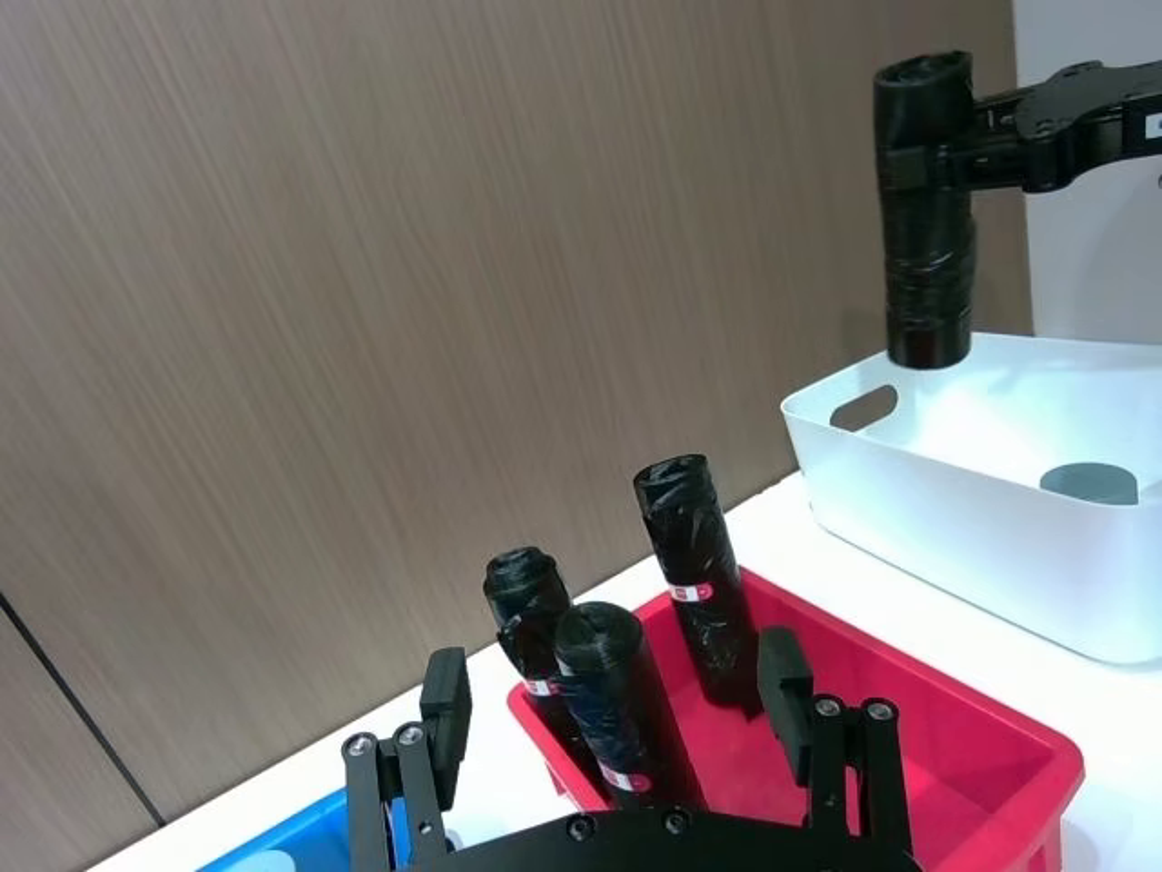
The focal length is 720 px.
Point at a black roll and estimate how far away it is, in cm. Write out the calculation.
Location: (610, 682)
Opposite edges: (579, 728), (665, 697)
Size in the image = √((665 - 579)² + (728 - 697)²) = 91 px
Real size ≈ 3.9 cm
Distance from the camera = focal length · real size / size in the image = 720 · 3.9 / 91 = 30.9 cm
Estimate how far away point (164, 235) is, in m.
0.450
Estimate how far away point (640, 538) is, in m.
0.659
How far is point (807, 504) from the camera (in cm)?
66.5
